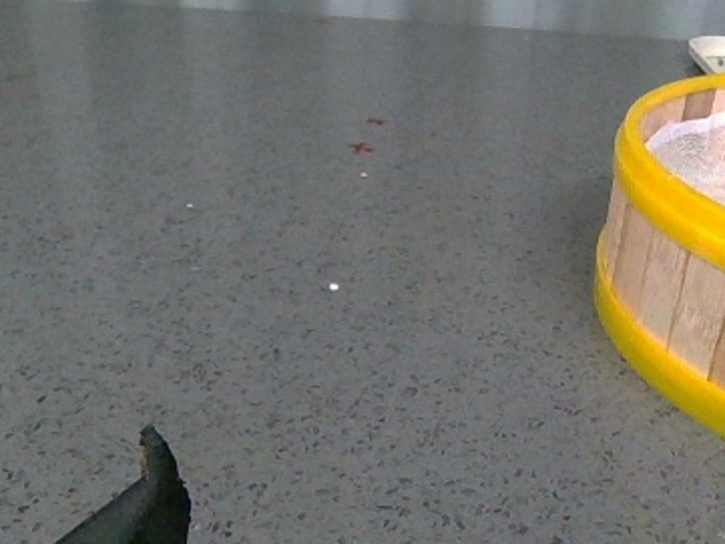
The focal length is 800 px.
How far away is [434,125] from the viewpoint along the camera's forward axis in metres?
0.493

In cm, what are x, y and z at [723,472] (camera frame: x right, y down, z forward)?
(10.6, 5.9, 22.2)

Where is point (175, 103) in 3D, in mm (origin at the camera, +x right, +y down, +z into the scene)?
(-116, -105, 527)

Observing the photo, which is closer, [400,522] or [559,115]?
[400,522]

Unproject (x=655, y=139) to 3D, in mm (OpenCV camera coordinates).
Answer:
(121, -55, 325)

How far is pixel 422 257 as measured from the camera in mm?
342

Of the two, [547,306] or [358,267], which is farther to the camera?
[358,267]

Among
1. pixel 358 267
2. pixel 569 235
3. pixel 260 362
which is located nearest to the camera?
pixel 260 362

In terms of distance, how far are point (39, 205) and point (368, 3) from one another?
457 mm

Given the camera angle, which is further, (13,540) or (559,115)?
(559,115)

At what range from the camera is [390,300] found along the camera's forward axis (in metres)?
0.311

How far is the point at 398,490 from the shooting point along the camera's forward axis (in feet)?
0.720

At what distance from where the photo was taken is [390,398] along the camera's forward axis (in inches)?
10.10

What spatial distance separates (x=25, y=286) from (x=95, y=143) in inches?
6.28

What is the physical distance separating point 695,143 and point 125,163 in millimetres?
284

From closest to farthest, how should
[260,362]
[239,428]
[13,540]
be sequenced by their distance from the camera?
[13,540], [239,428], [260,362]

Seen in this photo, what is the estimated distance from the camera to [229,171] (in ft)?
1.404

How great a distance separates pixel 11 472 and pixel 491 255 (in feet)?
0.659

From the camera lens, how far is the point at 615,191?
0.940 ft

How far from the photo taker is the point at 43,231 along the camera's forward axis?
1.200ft

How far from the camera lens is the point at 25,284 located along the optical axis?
1.065 feet

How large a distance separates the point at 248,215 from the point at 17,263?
0.099 meters

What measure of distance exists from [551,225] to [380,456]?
0.582 ft
